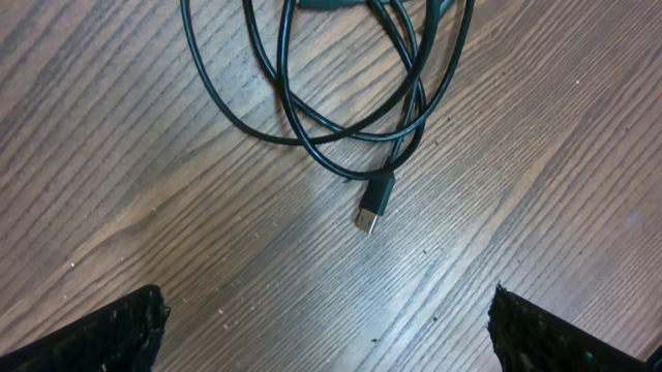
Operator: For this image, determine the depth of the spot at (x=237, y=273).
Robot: 20.9 cm or so.
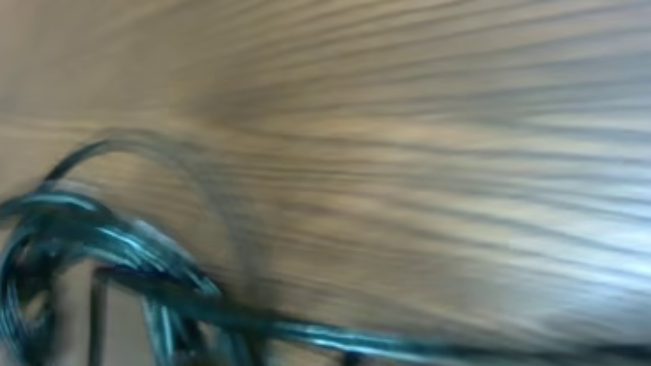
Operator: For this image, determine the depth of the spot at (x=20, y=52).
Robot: 45.0 cm or so.
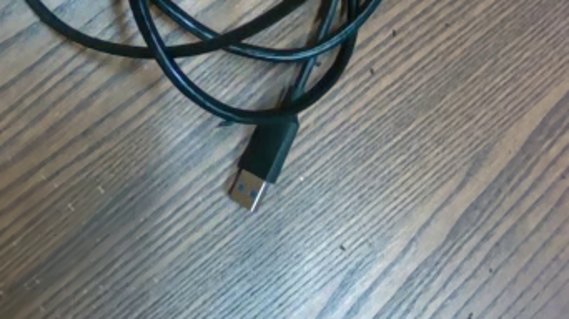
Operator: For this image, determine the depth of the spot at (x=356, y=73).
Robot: 22.4 cm or so.
